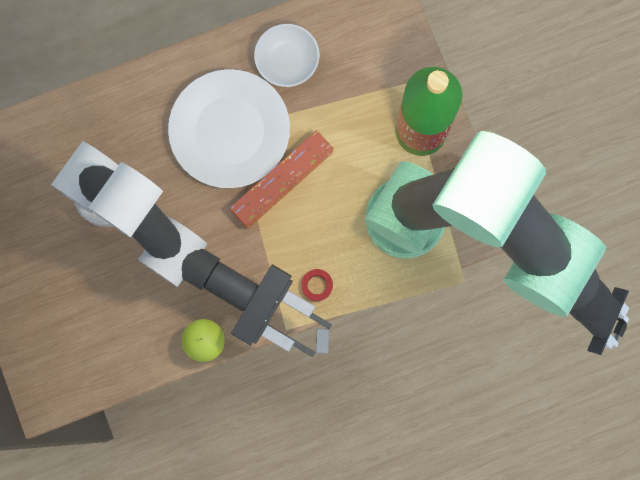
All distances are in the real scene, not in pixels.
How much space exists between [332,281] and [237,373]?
2.959ft

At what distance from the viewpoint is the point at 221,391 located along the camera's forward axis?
2.895 meters

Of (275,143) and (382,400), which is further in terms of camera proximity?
(382,400)

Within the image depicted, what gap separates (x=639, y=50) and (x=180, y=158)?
1404 millimetres

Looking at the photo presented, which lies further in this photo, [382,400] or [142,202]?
[382,400]

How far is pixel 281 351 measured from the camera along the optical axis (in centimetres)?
290.8

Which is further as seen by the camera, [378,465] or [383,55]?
[378,465]

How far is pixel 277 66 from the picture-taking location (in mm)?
2129

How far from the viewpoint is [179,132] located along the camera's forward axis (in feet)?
6.893

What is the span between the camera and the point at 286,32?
2.124 meters

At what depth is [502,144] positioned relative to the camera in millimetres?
1544

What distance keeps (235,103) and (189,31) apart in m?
0.499

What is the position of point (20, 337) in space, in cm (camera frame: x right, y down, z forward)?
(-49.7, 16.2, 206.6)

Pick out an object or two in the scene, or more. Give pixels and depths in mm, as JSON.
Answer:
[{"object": "bowl", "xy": [286, 55], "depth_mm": 2132}, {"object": "box", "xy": [282, 179], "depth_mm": 2067}]

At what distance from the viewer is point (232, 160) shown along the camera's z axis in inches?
82.85

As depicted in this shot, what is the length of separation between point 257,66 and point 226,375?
1.012m

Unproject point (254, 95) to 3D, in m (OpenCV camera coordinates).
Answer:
(-0.111, -0.245, 2.115)

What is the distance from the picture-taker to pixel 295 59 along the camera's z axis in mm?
2131
